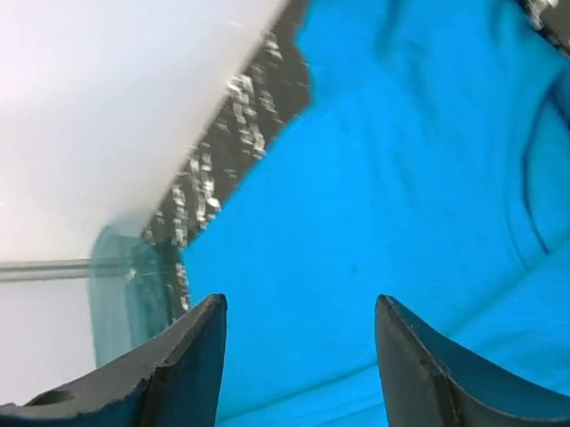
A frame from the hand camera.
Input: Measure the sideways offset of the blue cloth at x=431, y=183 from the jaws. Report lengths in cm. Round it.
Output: 10 cm to the right
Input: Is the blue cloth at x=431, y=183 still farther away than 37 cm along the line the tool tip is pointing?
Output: no
